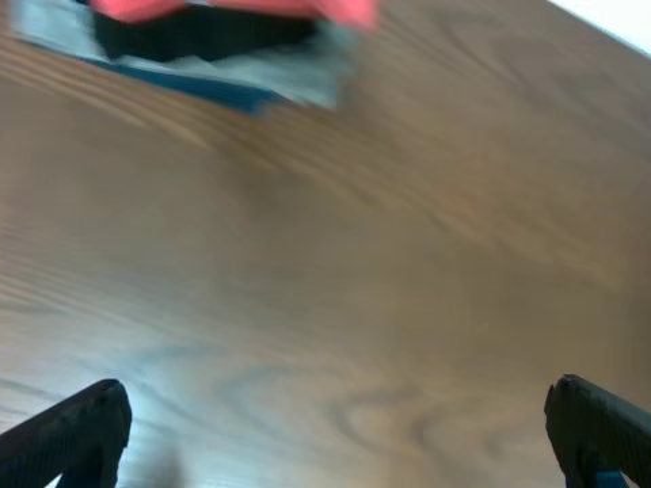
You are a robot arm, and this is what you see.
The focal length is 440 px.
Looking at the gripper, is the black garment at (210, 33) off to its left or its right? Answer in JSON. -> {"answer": "left"}
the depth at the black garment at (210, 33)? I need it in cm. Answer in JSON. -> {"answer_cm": 36.9}
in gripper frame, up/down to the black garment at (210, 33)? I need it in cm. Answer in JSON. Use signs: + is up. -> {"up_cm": 7.1}
